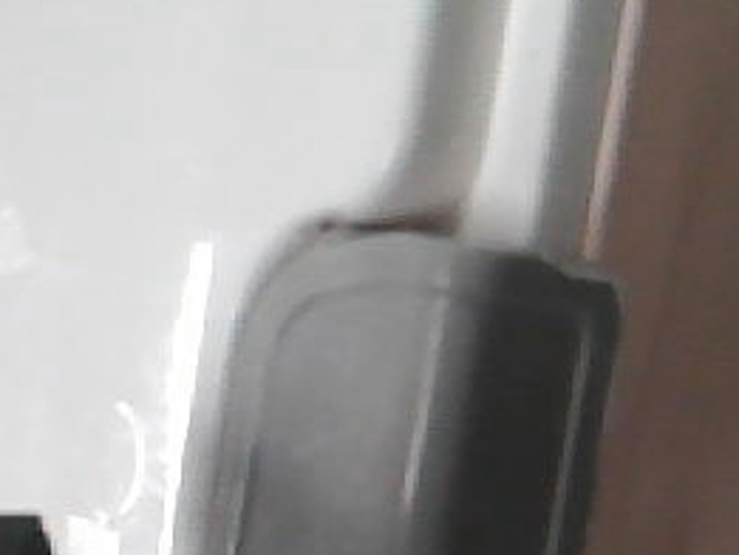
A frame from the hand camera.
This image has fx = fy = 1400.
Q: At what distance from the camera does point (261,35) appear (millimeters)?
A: About 135 millimeters
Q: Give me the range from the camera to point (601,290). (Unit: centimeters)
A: About 11.9 centimeters
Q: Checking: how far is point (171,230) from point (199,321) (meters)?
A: About 0.011 meters
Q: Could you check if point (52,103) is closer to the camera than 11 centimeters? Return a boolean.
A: False
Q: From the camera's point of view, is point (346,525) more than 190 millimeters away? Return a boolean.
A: False
